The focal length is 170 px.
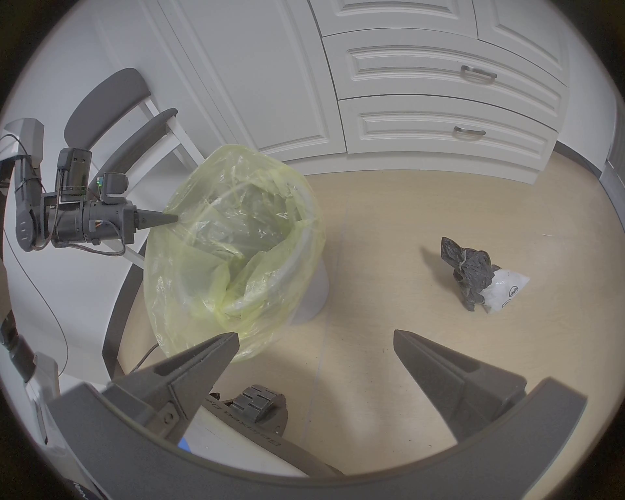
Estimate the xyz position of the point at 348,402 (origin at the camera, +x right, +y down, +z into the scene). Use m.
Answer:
(0.067, 0.287, 0.247)

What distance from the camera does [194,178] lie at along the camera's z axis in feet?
0.736

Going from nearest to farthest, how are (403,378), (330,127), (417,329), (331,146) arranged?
(403,378) → (417,329) → (330,127) → (331,146)

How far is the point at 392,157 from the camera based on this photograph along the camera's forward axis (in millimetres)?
496

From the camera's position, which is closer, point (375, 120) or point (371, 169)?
point (375, 120)

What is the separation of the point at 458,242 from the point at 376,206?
0.246 metres

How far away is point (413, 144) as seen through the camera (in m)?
0.426

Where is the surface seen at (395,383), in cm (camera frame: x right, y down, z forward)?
(15.5, 24.7, 24.3)

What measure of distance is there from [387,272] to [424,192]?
310 millimetres

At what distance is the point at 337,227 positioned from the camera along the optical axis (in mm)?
473

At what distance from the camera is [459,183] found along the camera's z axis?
1.418 feet

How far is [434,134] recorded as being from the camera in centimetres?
37.3

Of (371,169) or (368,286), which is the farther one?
(371,169)

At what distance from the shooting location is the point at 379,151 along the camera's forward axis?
48.3cm

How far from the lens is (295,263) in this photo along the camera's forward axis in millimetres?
159

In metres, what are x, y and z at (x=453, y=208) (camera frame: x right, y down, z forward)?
(0.413, -0.125, 0.395)

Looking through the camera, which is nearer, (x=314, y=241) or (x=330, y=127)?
(x=314, y=241)

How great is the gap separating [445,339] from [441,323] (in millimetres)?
33

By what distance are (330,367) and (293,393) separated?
0.096m

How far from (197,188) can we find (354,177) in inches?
19.94

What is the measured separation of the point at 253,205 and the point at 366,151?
1.447ft

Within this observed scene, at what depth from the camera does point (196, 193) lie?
23.5 centimetres

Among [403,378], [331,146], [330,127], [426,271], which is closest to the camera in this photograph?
[403,378]
